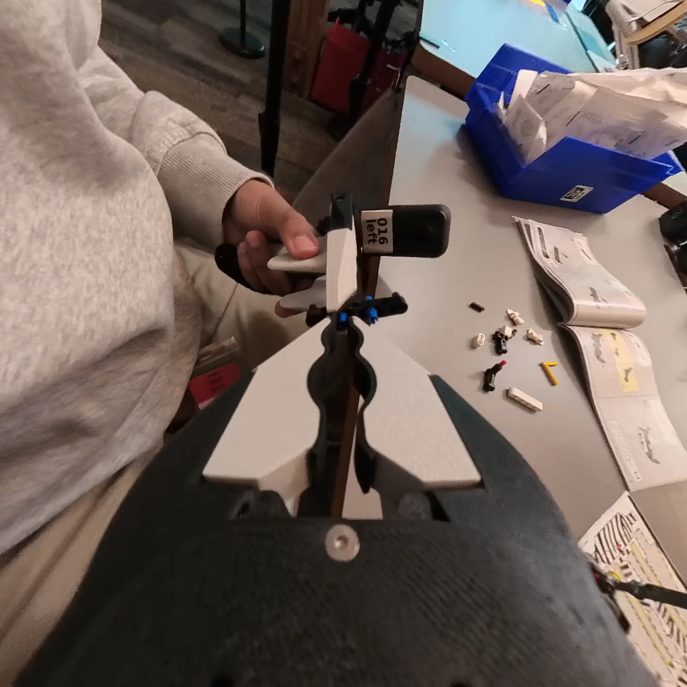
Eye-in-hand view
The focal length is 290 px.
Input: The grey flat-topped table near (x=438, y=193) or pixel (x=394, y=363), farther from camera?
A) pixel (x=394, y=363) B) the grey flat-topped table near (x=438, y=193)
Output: B) the grey flat-topped table near (x=438, y=193)
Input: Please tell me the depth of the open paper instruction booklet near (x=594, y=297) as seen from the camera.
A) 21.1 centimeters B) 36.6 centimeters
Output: B) 36.6 centimeters
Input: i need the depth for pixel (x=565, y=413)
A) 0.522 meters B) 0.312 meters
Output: B) 0.312 meters
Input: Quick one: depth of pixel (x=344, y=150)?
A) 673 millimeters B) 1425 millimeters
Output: A) 673 millimeters
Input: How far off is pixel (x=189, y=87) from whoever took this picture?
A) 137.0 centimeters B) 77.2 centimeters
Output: A) 137.0 centimeters
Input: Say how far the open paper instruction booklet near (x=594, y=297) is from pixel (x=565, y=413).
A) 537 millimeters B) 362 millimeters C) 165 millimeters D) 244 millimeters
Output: C) 165 millimeters
